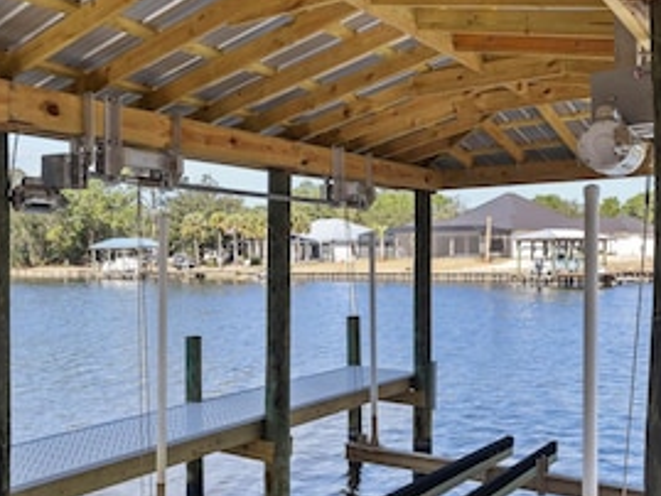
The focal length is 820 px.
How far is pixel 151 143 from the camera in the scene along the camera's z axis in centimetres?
510

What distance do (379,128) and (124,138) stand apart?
2629 millimetres

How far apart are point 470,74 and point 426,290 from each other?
13.2 feet

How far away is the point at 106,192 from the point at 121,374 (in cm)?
3684

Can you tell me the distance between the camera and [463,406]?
14.0 m

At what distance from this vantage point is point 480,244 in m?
55.8

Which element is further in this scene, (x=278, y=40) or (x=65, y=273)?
(x=65, y=273)

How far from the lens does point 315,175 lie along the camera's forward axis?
6.71 m

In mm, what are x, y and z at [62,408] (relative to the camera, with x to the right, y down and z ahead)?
(-4582, 2743, 13516)

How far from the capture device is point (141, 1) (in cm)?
390

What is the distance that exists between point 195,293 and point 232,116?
3904 centimetres

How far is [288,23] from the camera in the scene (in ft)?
15.2

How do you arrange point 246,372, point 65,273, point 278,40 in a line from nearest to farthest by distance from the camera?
point 278,40 → point 246,372 → point 65,273

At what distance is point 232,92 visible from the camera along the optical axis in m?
5.49

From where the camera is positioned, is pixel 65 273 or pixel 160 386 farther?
pixel 65 273

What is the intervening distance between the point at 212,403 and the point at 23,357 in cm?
1347

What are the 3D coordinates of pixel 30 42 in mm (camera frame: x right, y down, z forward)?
(-1566, -1066, 4155)

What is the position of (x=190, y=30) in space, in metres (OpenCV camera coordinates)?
(-0.73, -1.11, 4.16)

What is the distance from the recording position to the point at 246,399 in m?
7.95

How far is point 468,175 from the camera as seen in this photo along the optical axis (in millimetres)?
8702

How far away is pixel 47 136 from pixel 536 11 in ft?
9.02

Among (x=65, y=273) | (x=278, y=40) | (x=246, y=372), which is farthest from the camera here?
(x=65, y=273)
